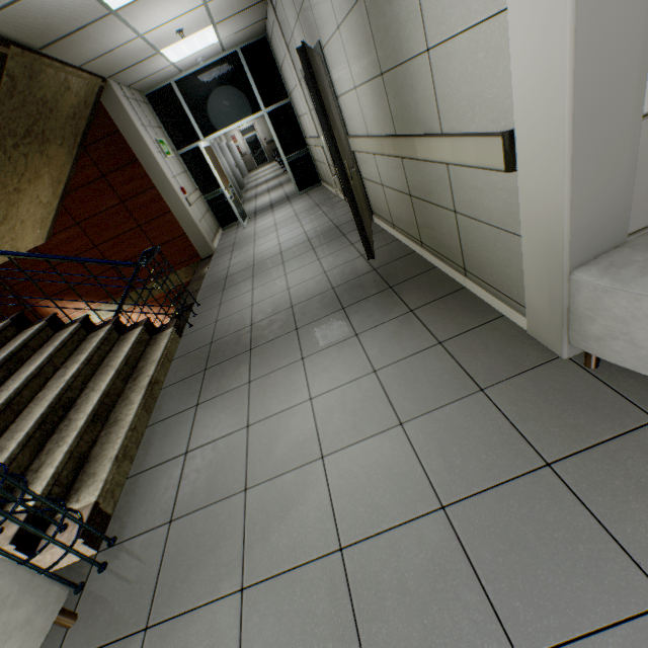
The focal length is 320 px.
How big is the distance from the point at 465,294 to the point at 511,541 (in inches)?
70.1

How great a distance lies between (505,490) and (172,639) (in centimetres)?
162

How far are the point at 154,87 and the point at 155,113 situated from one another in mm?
493

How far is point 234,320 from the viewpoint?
391 centimetres

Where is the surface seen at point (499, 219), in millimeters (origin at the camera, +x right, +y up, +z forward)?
(1022, 610, 1885)

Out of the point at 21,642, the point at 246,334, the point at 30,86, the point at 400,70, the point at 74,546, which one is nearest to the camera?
the point at 21,642

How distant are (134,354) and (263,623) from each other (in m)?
3.00

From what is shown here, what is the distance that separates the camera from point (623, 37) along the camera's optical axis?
3.56 feet

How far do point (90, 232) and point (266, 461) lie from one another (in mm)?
6754

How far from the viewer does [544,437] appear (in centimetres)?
153

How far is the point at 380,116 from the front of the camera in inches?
116

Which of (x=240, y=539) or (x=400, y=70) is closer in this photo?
(x=240, y=539)

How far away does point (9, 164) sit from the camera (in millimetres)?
4191

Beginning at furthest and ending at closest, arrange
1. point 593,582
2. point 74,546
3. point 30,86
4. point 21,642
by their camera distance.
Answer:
point 30,86 → point 74,546 → point 21,642 → point 593,582

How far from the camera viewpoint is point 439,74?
72.6 inches

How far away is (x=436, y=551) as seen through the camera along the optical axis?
134 cm

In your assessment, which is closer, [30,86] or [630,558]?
[630,558]

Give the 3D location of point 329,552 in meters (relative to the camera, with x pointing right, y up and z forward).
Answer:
(0.03, -1.05, 1.49)

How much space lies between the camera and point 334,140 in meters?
3.04

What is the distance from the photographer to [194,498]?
2.02 meters

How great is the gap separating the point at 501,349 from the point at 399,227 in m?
2.21

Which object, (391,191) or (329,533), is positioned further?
(391,191)

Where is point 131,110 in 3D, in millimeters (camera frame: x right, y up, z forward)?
(-3470, 3834, 5828)
